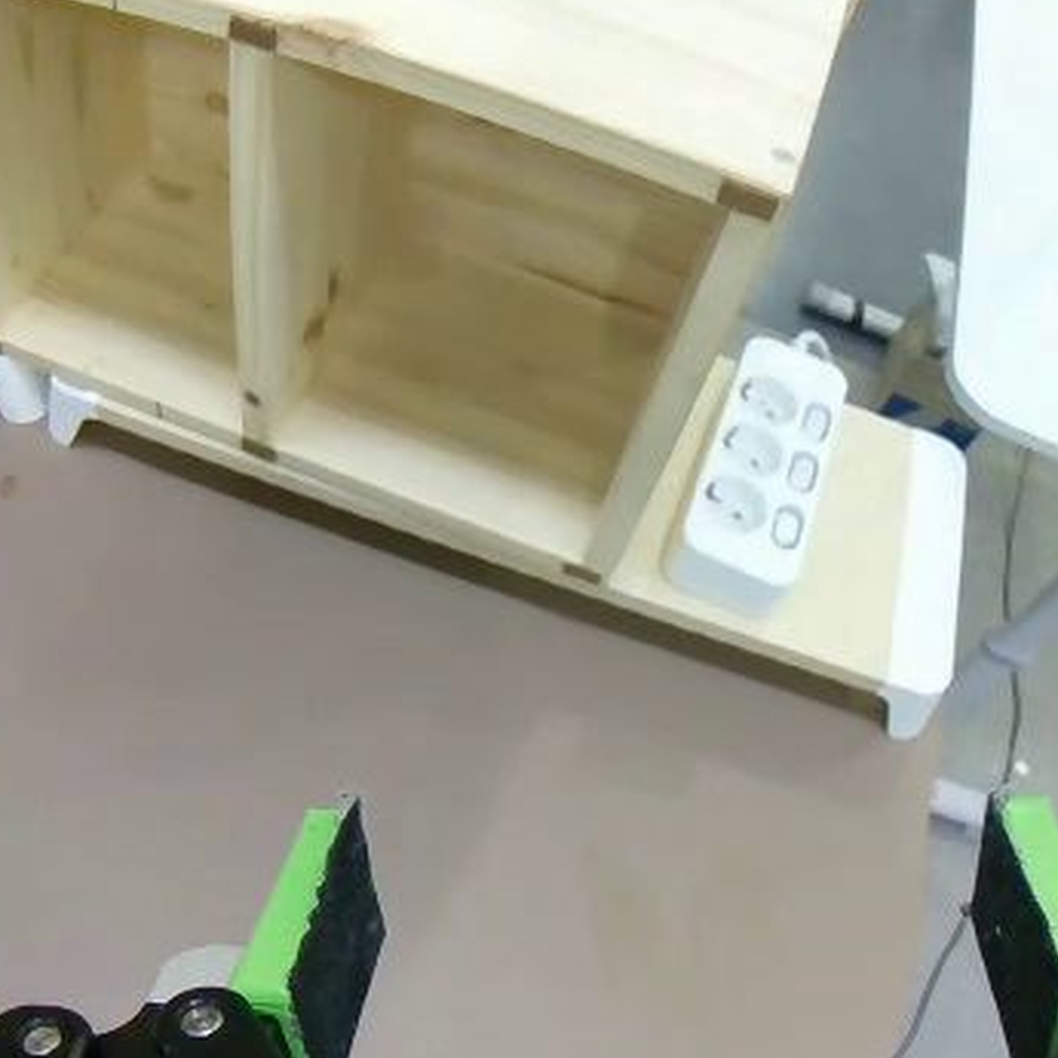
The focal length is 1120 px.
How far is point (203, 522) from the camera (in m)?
0.62
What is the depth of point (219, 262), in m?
0.63
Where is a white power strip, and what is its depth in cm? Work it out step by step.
Pixel: (759, 486)
Opposite edges: (705, 449), (822, 488)
Size in pixels = sqrt((822 - 705)^2 + (488 - 449)^2) = 123 px
True size ≈ 7.1 cm
Depth = focal length * true size / size in pixels = 1120 * 7.1 / 123 = 64.7 cm
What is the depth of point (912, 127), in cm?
292.1
